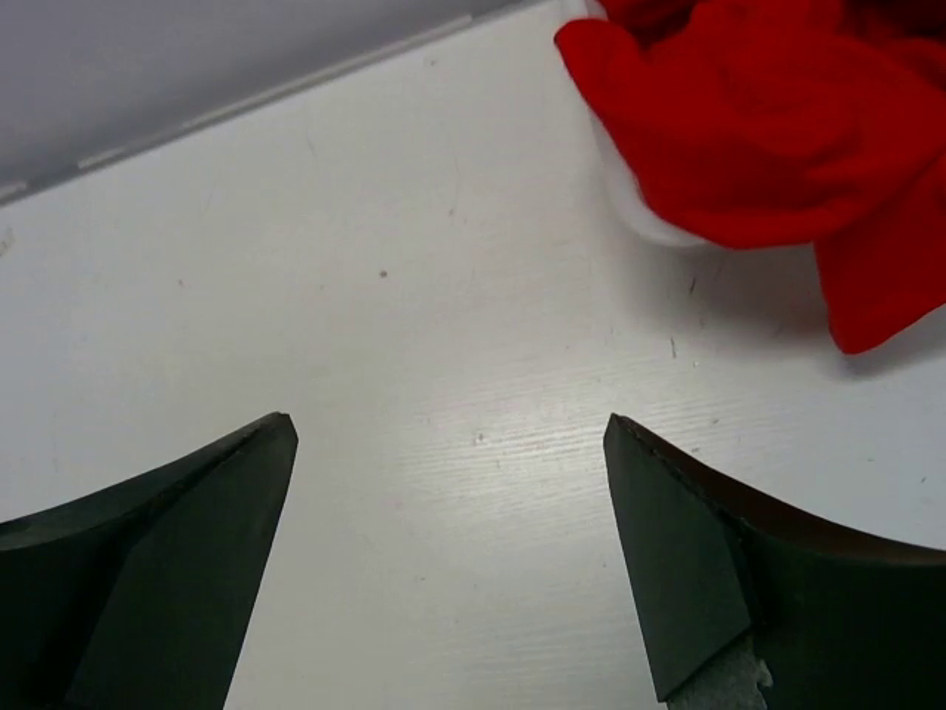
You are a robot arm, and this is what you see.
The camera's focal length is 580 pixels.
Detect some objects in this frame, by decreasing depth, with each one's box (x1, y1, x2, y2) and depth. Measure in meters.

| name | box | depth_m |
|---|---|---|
| white bowl | [562, 0, 711, 248] | 0.311 |
| red cloth | [556, 0, 946, 354] | 0.255 |

